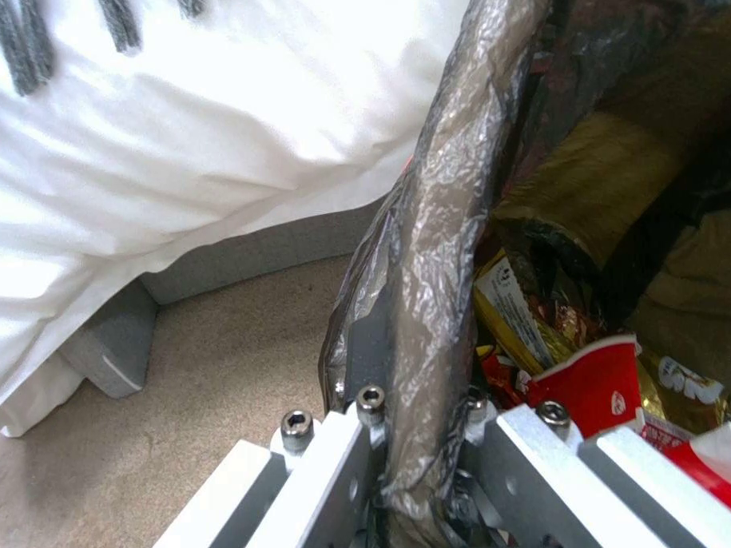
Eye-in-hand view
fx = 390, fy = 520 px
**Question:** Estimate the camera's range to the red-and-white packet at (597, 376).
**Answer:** Approximately 25.4 centimeters.

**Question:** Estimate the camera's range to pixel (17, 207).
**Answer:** Approximately 39.1 centimeters.

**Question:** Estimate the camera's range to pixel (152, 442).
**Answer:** Approximately 60.1 centimeters.

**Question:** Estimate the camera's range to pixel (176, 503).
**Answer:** Approximately 54.5 centimeters.

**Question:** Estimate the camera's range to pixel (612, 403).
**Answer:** Approximately 24.4 centimeters.

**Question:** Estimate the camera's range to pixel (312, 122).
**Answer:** Approximately 37.2 centimeters.

